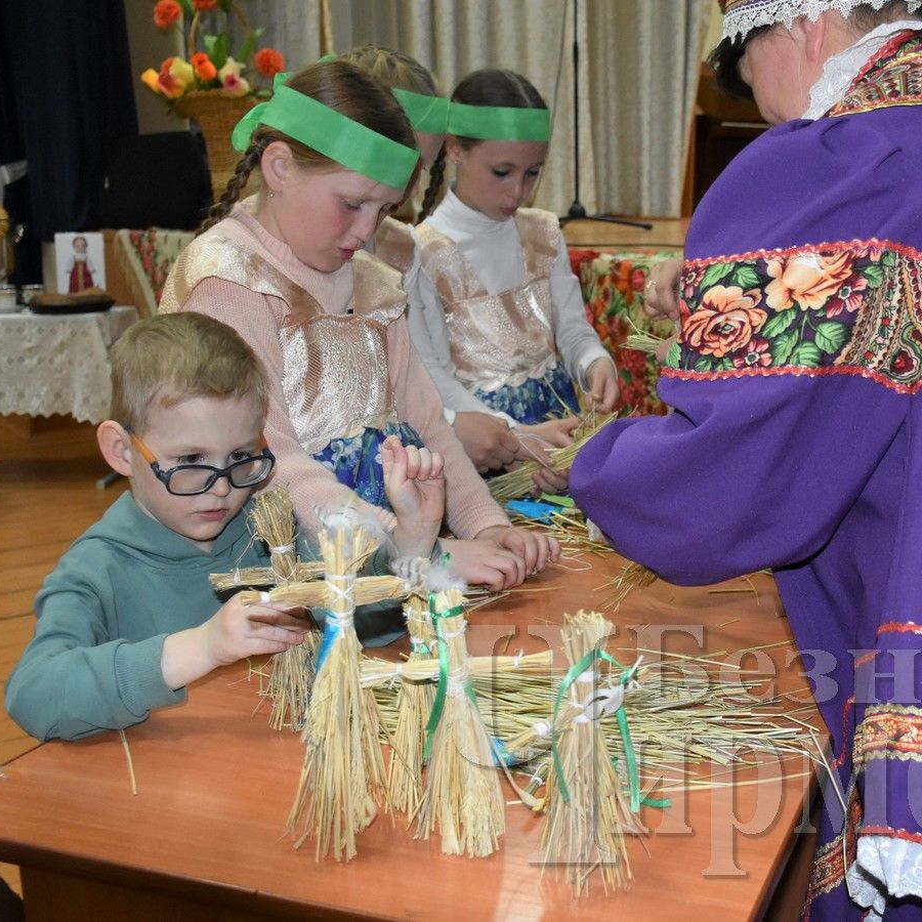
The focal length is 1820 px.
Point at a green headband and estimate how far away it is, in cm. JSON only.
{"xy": [330, 136], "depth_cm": 187.3}
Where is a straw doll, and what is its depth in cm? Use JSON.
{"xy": [458, 749], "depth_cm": 134.2}
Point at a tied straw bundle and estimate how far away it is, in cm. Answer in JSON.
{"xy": [340, 710], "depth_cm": 134.6}
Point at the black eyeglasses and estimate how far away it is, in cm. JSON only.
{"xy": [207, 471], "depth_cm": 162.1}
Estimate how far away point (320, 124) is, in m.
1.871
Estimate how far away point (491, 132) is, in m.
2.533
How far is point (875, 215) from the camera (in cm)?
141.4
